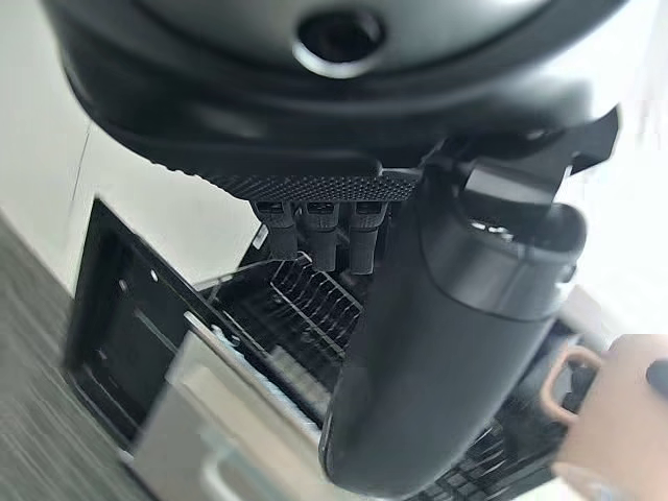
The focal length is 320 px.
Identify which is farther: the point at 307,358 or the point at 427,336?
the point at 307,358

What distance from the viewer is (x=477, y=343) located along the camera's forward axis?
62 millimetres

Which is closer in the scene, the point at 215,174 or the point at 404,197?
the point at 215,174

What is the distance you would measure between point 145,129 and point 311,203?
2.18 inches

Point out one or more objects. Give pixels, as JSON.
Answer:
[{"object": "mug", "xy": [615, 419]}]

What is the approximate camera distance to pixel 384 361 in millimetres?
76

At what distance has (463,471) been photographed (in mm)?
489

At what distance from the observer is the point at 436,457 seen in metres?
0.086

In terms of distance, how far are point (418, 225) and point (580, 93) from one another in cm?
3.1

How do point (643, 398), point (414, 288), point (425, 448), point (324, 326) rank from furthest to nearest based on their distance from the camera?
point (324, 326) > point (643, 398) > point (425, 448) > point (414, 288)

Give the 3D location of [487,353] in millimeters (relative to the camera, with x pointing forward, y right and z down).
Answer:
(63, 28, 18)

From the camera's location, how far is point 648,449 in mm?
190

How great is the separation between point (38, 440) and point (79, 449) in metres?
0.067

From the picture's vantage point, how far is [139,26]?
0.039 metres

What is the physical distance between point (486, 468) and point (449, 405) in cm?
52.1

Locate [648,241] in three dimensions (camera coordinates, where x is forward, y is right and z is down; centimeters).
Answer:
(35.4, 33.7, -2.4)

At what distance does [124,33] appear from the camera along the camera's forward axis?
0.040 meters

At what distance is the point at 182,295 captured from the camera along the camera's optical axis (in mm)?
268
